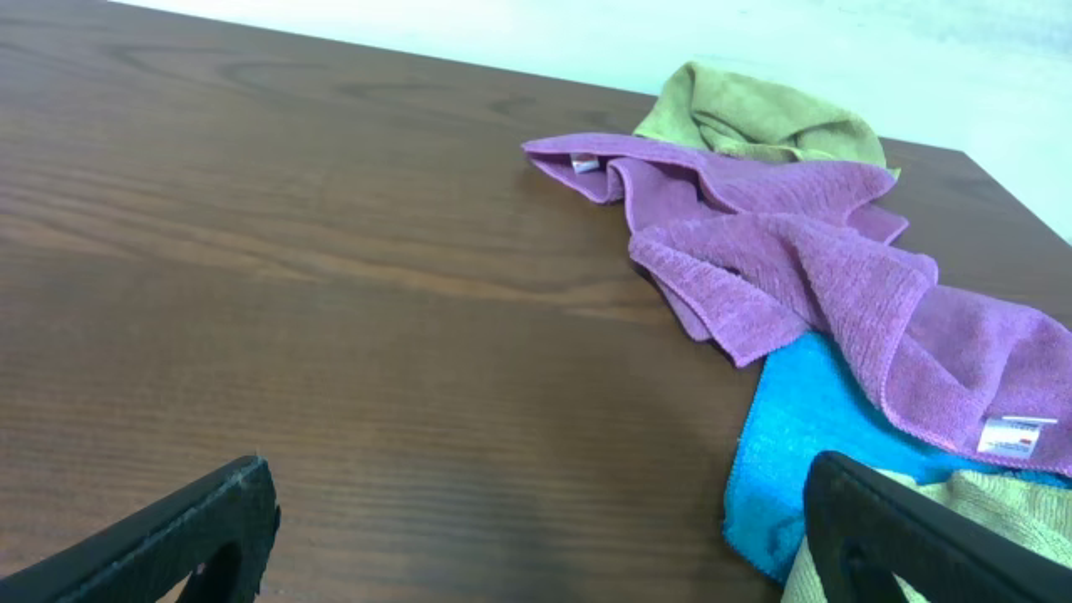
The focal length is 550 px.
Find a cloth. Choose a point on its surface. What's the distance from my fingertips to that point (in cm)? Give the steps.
Where the fingertips would meet: pixel (529, 499), depth ≈ 9.5 cm
Cloth: pixel (724, 111), depth ≈ 48.0 cm
Ahead = object depth - fingertip depth = 48.0 - 9.5 = 38.5 cm
Right of the fingertips ≈ 17.2 cm
Down from the fingertips ≈ -20.2 cm
Straight-line distance = √(ahead² + right² + down²) = √(38.5² + 17.2² + (-20.2)²) = 46.8 cm
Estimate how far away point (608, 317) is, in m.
0.33
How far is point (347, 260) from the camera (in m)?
0.33
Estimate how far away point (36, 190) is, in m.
0.32
